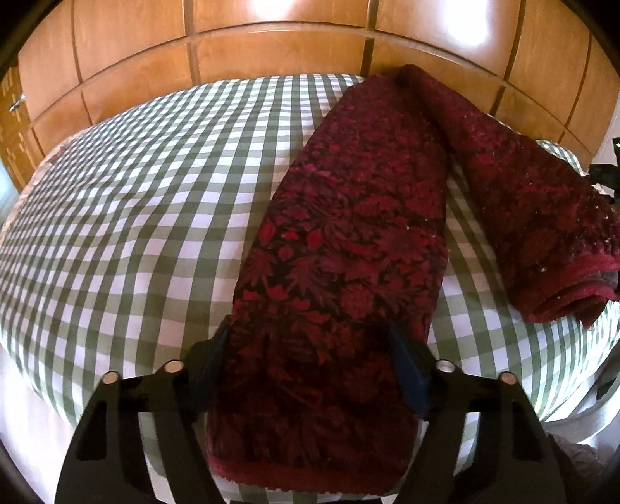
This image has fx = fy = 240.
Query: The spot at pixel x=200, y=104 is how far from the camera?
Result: The spot at pixel x=200, y=104 appears at a camera distance of 312 millimetres.
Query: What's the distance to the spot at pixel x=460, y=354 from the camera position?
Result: The estimated depth of the spot at pixel x=460, y=354 from the camera is 109 millimetres.
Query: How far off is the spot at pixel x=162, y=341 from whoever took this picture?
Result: From the viewpoint of this photo, the spot at pixel x=162, y=341 is 107 millimetres away.
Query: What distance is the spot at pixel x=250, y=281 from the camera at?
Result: Relative to the camera, the spot at pixel x=250, y=281 sits at a depth of 114 millimetres.
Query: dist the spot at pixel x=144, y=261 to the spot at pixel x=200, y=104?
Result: The segment joining the spot at pixel x=144, y=261 and the spot at pixel x=200, y=104 has a length of 327 millimetres.
